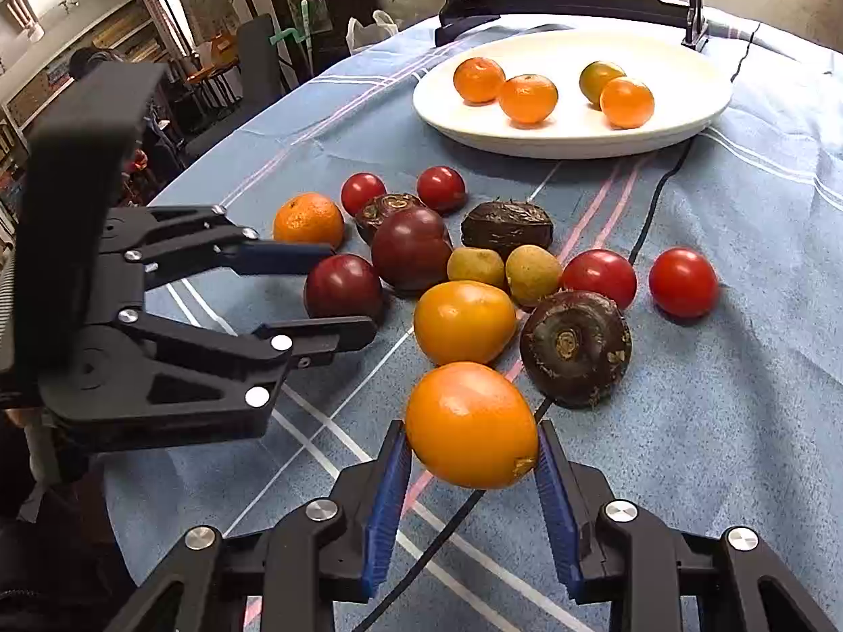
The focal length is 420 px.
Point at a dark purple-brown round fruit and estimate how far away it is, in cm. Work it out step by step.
Position in the image: (412, 246)
Endpoints: (412, 208), (412, 292)
Apparent size = 292 - 208 = 84 px
Real size: about 4.1 cm
Distance from the camera = focal length * real size / apparent size = 420 * 4.1 / 84 = 20.5 cm
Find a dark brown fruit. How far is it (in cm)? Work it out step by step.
Position in the image: (573, 341)
Endpoints: (543, 393), (609, 299)
Apparent size = sqrt((609 - 543)^2 + (393 - 299)^2) = 115 px
Real size: about 4.3 cm
Distance from the camera = focal length * real size / apparent size = 420 * 4.3 / 115 = 15.7 cm
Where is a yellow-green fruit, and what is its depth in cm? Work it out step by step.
Position in the image: (468, 265)
Endpoints: (448, 261), (504, 270)
Apparent size = sqrt((504 - 448)^2 + (270 - 261)^2) = 57 px
Real size: about 2.6 cm
Distance from the camera = focal length * real size / apparent size = 420 * 2.6 / 57 = 19.2 cm
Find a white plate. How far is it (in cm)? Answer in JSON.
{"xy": [690, 90], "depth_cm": 26.7}
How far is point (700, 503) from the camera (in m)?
0.122
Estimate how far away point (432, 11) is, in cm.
121.3
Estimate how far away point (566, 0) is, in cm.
40.5
